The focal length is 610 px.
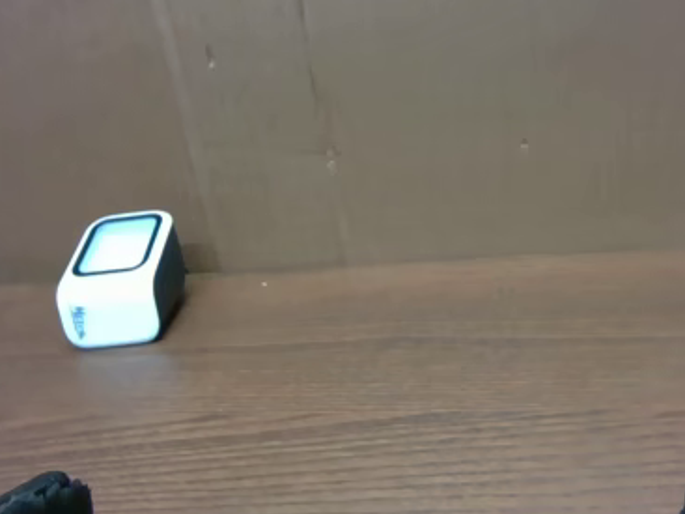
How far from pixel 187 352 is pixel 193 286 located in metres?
0.145

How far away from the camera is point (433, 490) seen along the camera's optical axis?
0.336m

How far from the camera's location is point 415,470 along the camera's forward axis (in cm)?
35.3

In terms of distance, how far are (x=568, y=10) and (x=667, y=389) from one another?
12.96 inches

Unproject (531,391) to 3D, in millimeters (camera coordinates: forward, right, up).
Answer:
(403, 130, -93)

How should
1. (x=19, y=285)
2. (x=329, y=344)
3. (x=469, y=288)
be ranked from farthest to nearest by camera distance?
1. (x=19, y=285)
2. (x=469, y=288)
3. (x=329, y=344)

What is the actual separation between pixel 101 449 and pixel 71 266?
211 mm

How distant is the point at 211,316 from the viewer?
593 mm

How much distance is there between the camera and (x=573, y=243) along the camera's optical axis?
23.27 inches

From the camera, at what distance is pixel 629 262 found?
0.556m

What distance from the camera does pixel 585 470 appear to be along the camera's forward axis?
0.328 m

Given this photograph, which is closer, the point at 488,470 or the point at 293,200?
the point at 488,470

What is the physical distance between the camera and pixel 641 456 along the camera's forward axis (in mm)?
329

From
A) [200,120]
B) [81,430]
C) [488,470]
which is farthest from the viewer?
[200,120]

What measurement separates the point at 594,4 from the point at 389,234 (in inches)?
11.18

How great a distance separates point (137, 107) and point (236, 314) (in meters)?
0.241

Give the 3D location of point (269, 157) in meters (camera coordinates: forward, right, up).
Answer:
(0.634, -0.072, 0.100)

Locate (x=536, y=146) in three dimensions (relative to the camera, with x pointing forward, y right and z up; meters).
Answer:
(0.565, 0.185, 0.104)

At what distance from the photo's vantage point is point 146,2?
0.599m

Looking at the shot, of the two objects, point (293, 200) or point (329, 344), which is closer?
point (329, 344)

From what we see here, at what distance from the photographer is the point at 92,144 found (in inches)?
26.60

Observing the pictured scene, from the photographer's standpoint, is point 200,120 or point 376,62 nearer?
point 376,62

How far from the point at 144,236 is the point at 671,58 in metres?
0.503
